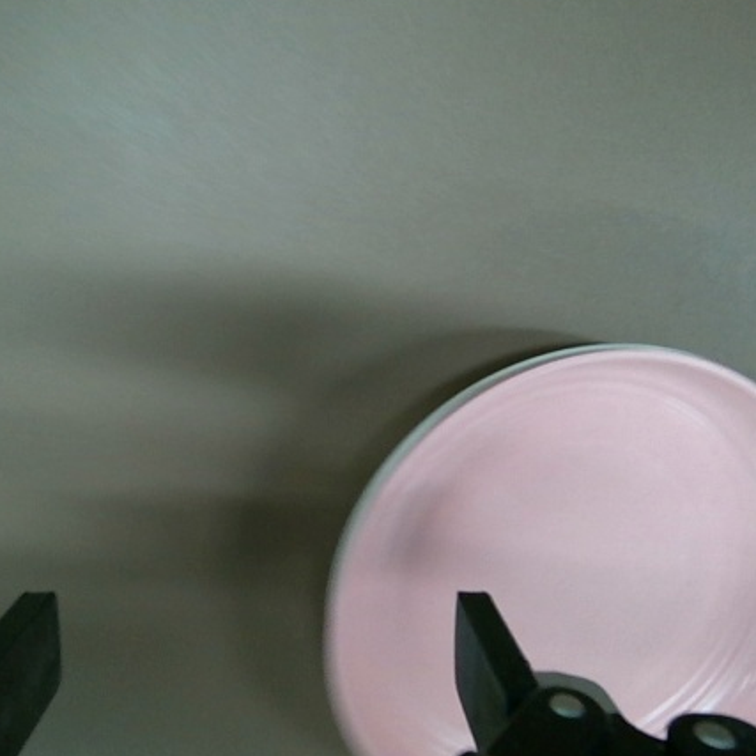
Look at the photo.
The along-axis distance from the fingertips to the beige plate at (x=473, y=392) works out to 8.3 centimetres.
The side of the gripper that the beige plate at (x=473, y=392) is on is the right.
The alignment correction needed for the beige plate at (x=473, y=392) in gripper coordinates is 7.1 centimetres to the right and 4.0 centimetres up.
